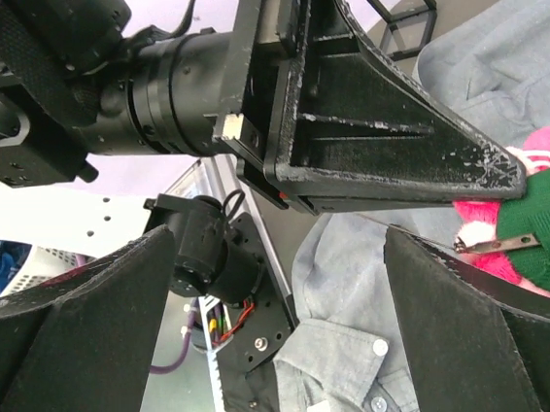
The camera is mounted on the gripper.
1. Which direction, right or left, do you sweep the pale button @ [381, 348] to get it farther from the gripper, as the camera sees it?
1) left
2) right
2) right
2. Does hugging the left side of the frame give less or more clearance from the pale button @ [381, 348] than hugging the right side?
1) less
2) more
2) more
